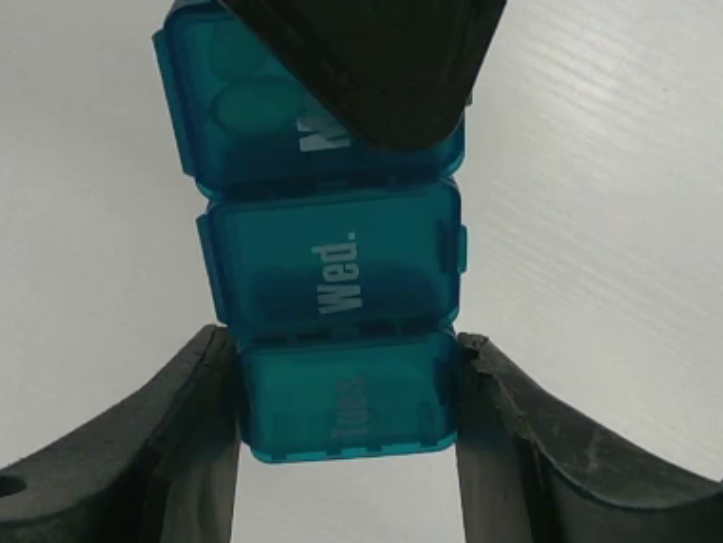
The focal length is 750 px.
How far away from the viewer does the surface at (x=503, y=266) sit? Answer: 26.8 cm.
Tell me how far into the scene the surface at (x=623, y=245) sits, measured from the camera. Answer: 26.1 cm.
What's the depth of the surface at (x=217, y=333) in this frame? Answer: 13.6 cm.
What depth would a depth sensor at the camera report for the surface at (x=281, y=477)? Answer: 30.6 cm.
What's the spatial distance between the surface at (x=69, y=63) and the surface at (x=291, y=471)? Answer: 17.8 cm.
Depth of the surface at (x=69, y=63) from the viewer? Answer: 26.5 cm.
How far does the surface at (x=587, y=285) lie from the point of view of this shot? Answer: 26.7 cm.
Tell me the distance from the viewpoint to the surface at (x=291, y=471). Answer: 30.5 cm.
